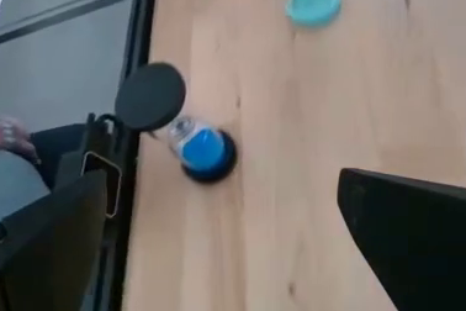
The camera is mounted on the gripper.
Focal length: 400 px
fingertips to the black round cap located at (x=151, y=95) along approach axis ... 14 centimeters
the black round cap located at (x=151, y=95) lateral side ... left
